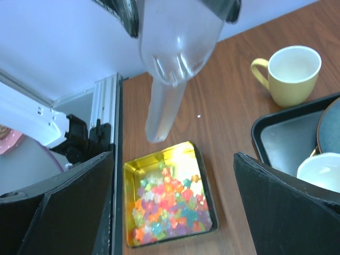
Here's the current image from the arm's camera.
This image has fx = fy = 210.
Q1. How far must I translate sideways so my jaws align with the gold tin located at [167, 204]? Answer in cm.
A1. 1.2 centimeters to the left

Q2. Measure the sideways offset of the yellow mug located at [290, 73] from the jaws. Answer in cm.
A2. 22.3 centimeters to the right

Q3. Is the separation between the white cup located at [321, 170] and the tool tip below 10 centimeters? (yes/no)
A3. No

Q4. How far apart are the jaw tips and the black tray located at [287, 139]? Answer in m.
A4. 0.334 meters

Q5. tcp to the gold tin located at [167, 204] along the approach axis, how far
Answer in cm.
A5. 7.5 centimeters

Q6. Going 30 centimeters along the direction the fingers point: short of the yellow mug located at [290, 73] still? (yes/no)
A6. No

